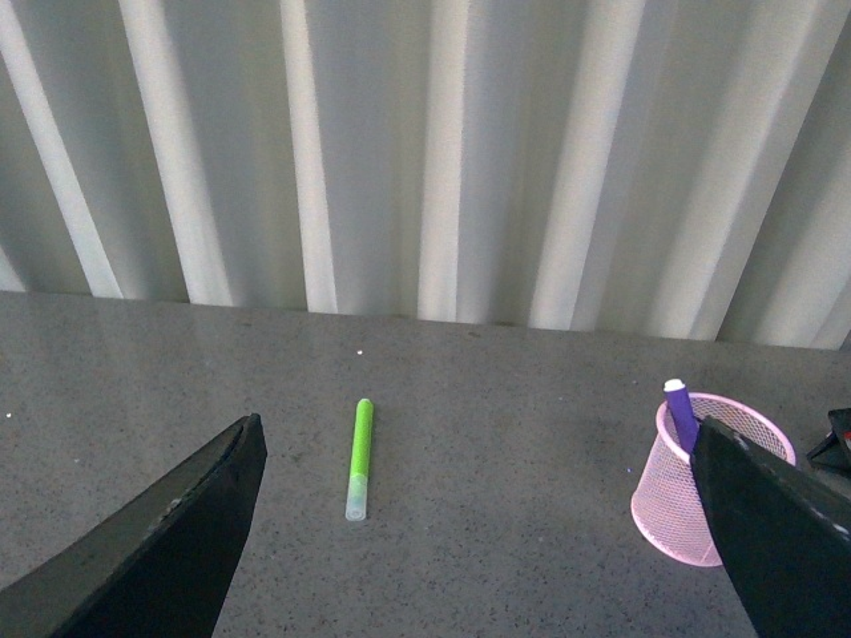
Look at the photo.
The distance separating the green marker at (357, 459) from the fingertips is 0.375 meters.
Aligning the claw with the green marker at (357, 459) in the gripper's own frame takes 0.068 meters to the left and 0.259 meters down.
